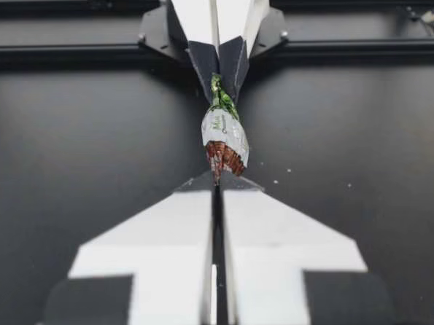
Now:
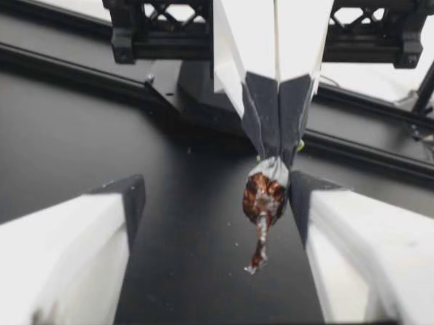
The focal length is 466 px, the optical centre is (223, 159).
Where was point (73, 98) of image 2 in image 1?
[79, 77]
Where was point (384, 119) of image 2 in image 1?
[378, 9]
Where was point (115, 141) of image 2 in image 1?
[128, 105]
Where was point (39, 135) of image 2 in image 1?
[60, 119]
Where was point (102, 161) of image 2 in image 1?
[122, 125]
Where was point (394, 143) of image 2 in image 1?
[394, 28]
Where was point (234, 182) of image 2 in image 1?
[246, 110]
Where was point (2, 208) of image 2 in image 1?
[49, 189]
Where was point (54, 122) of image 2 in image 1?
[69, 104]
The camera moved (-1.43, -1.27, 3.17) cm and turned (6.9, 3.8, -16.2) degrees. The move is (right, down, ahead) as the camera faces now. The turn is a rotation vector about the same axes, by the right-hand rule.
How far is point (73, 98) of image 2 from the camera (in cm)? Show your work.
Match in image 1: (79, 77)
Lens distortion: small
With the camera's turn undone = (79, 77) rotated by (-6.9, -3.8, 16.2) degrees = (69, 91)
Shift in y = 91 - 98 = -7 px, too small to triangulate
Depth by eye ~ 55.5 cm
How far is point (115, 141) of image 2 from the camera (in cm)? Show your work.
Match in image 1: (128, 105)
Lens distortion: small
With the camera's turn undone = (128, 105) rotated by (-6.9, -3.8, 16.2) degrees = (108, 131)
Shift in y = 131 - 141 = -10 px
Pixels from centre = 131 - 159 = -28 px
Depth = (focal length * move down - pixels from centre * move ahead) / shift = (466 * (-1.27) - (-28) * 3.17) / (-10) = (-591.82 - (-88.76)) / (-10) = -503.06 / (-10) = 50.3 cm
